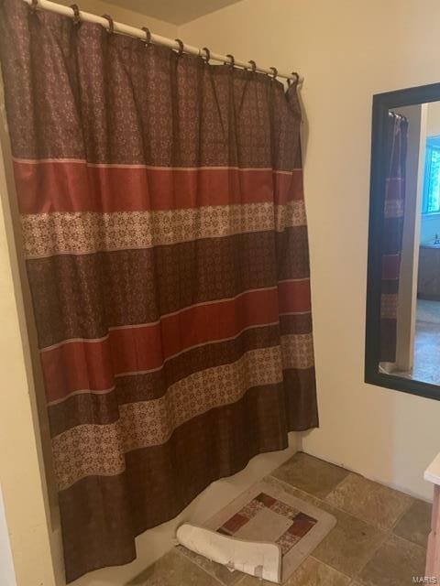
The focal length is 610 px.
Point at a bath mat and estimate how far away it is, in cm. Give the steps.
Location: (275, 523)
Opposite edges: (222, 509), (324, 536)
Apparent size = √((324 − 222)² + (536 − 509)²) = 106 px
Actual size ≈ 44.0 cm
Depth = focal length × actual size ÷ apparent size = 610 × 44.0 ÷ 106 = 253.2 cm
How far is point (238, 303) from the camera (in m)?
2.531
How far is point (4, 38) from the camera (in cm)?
177.8
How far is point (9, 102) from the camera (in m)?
1.798
